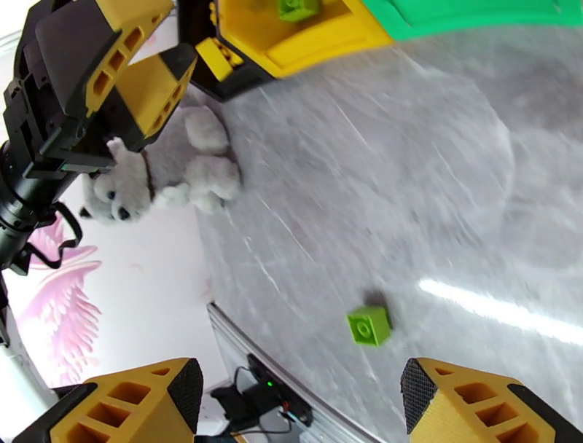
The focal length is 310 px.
Which has the larger depth value, pixel column 418, row 226 or pixel column 375, row 28?
A: pixel column 375, row 28
B: pixel column 418, row 226
B
Need depth of pixel column 441, row 167 from the camera.
A: 19 centimeters
B: 37 centimeters
C: 5 centimeters
D: 9 centimeters
A
Depth check: is pixel column 151, row 331 in front of pixel column 227, row 220 from the camera's point of view?
A: Yes
B: No
B
